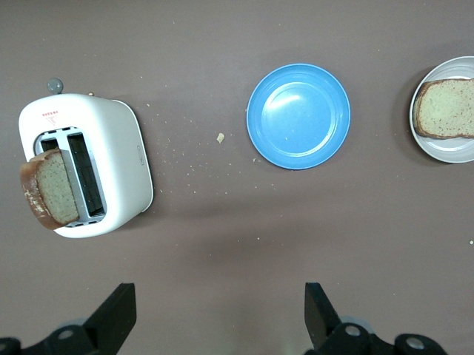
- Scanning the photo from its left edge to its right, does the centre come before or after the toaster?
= after
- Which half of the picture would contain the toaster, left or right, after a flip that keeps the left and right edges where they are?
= left
